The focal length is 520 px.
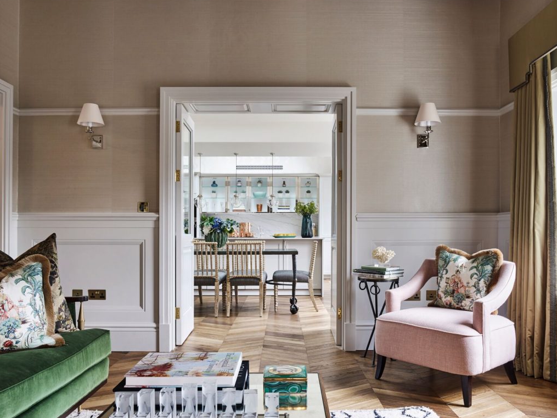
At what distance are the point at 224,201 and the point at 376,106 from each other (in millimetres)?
6614

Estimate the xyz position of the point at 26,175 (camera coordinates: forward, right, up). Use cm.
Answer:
(417, -206, 27)

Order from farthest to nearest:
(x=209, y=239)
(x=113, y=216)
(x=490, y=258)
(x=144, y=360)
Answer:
(x=209, y=239) → (x=113, y=216) → (x=490, y=258) → (x=144, y=360)

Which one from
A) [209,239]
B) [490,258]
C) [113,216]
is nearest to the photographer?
[490,258]

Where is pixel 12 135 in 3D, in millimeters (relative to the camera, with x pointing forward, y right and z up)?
(4058, -2108, 584)

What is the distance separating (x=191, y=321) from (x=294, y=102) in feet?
7.05

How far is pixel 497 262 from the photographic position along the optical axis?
3.35 meters

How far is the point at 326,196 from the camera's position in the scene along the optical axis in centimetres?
1047

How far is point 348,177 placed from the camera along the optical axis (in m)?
4.17

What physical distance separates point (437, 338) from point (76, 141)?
3080 mm

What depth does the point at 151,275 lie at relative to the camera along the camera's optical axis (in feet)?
13.7

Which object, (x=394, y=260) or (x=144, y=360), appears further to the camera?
(x=394, y=260)

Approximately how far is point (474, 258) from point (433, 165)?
3.43ft

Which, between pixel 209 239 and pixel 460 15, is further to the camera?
pixel 209 239

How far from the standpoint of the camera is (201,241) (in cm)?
596

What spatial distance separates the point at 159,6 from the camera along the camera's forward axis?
4.19 m

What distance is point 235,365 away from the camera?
6.30 ft

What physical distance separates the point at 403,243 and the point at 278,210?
6277mm

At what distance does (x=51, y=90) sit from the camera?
417 cm

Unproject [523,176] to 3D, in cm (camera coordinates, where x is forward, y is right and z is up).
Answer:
(363, 168, 22)

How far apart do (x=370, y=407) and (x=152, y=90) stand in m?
2.86

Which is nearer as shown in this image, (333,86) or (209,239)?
(333,86)

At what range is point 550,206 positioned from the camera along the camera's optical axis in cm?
340
